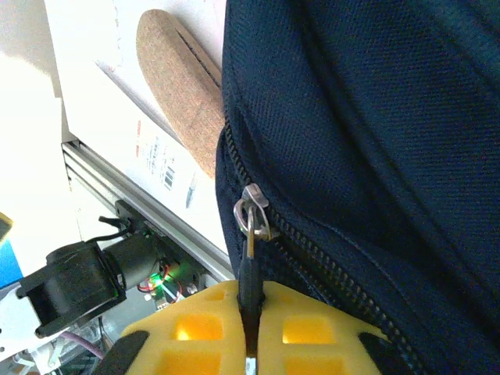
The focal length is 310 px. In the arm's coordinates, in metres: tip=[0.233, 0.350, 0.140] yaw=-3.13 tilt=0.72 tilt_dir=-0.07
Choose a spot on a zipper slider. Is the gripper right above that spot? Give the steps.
Zipper slider: at (251, 211)
Spot straight below the gripper: (271, 282)
Offset right in the picture ≈ -0.007 m
Offset up in the picture ≈ 0.025 m
Picture right, in the arm's axes = (cos(yaw), sin(yaw)) = (cos(-3.13), sin(-3.13)) = (-1.000, -0.012)
Picture up, in the arm's axes = (-sin(yaw), cos(yaw)) = (0.012, -1.000)
Move = offset right · picture right + offset up · picture up = -0.007 · (-1.000, -0.012) + 0.025 · (0.012, -1.000) = (0.007, -0.025) m
New position = tip + move = (0.233, 0.350) + (0.007, -0.025) = (0.240, 0.325) m
Length of the move = √(0.007² + (-0.025)²) = 0.026 m
Lined up (within 0.02 m)? 0.026 ≥ 0.02, so no
